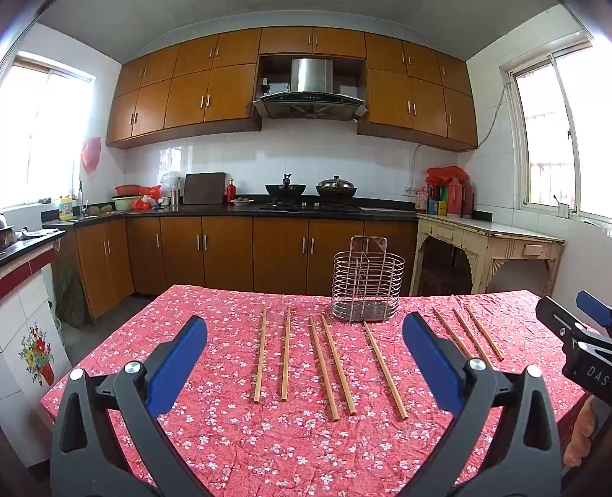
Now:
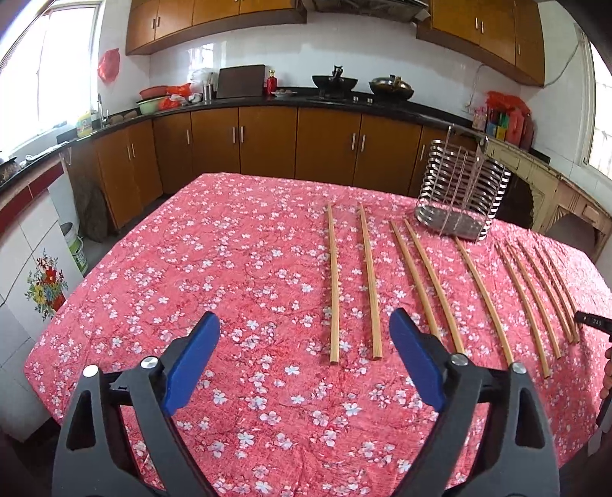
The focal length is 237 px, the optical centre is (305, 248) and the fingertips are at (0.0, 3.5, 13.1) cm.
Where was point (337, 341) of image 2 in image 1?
[259, 392]
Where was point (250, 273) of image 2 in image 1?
[208, 356]
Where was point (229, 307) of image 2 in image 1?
[195, 374]
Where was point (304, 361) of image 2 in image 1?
[239, 402]
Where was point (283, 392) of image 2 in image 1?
[226, 417]
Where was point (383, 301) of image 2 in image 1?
[292, 370]
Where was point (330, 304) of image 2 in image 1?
[256, 373]
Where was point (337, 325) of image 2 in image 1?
[259, 383]
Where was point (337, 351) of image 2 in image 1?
[258, 396]
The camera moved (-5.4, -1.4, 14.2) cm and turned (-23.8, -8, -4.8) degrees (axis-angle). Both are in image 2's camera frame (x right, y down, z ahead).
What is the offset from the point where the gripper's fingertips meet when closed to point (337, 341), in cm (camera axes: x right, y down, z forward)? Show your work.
Same point in image 1: (259, 392)
Lens distortion: too large to triangulate
Depth ~ 17.1 cm
Right of the camera ~ 2.5 cm
Down from the camera ~ 7.2 cm
Offset = (right, down, depth) - fingertips = (2.5, 7.2, 17.1) - (0.0, 3.5, 13.1) = (2.5, 3.7, 4.0) cm
Is that point where the fingertips would close? no
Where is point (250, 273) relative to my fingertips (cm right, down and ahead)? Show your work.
Same point in image 1: (208, 356)
Lens distortion: too large to triangulate
Depth ~ 23.3 cm
Right of the camera = (x - centre x) * depth / focal length = (250 - 305) * 23.3 / 237 = -5.4 cm
Down from the camera = (y - centre y) * depth / focal length = (273 - 248) * 23.3 / 237 = 2.5 cm
Offset = (right, down, depth) - fingertips = (-5.4, 2.5, 23.3) - (0.0, 3.5, 13.1) = (-5.4, -1.0, 10.2) cm
Is that point where the fingertips would close? no
